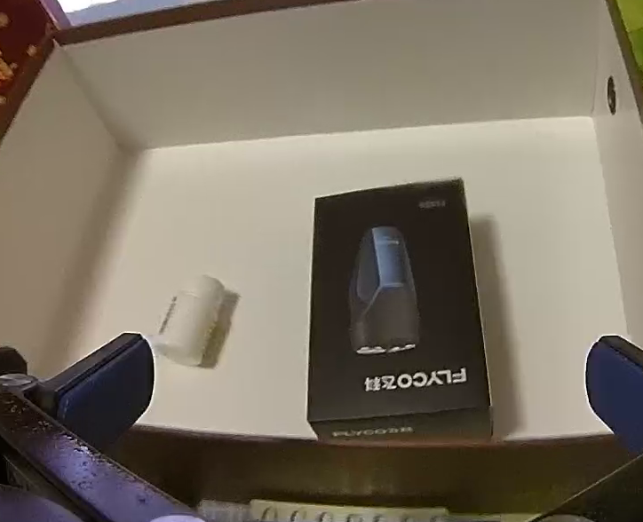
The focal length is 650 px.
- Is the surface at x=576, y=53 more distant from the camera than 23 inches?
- No
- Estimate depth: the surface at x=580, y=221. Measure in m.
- ~0.351 meters
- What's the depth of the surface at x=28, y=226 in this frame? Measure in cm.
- ~37.3 centimeters
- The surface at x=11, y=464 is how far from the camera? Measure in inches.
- ~3.1 inches
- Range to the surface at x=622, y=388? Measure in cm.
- ~11.2 centimeters
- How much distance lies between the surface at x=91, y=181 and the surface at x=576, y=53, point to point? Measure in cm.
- ~32.7 centimeters
